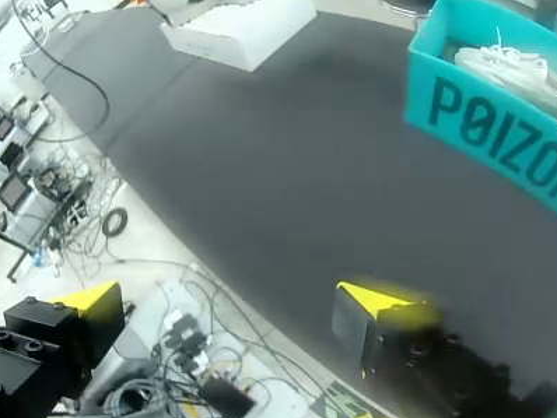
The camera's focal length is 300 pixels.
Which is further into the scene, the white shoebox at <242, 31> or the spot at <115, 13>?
the spot at <115, 13>

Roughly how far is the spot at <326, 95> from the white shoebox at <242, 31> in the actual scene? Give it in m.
0.243 meters

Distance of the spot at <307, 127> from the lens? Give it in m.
0.534 meters

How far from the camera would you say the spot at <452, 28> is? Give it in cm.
48.5 centimeters

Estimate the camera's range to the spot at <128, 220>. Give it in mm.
1551 millimeters

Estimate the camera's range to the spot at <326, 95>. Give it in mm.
558 millimeters

